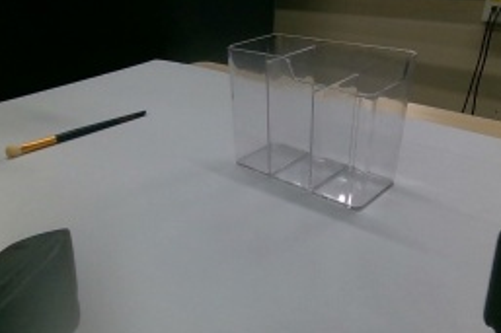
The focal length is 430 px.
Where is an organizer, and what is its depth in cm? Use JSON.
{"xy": [320, 88], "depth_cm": 27.8}
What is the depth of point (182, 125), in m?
0.463
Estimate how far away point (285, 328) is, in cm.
21.6
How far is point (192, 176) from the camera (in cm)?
36.3
